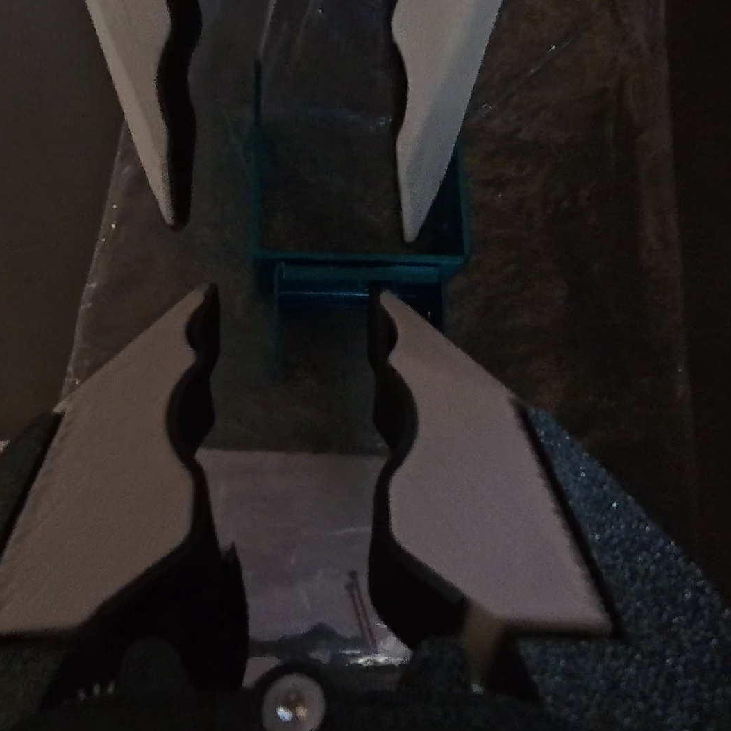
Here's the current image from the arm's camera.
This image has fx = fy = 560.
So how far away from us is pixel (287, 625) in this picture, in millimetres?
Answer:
about 142 millimetres
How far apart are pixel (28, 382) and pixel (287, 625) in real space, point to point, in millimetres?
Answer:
about 93 millimetres
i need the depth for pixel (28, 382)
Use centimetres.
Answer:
about 14.1 centimetres
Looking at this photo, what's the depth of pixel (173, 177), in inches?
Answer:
about 5.3 inches
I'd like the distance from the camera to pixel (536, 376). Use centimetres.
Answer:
about 17.0 centimetres
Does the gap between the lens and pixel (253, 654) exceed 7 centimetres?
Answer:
yep
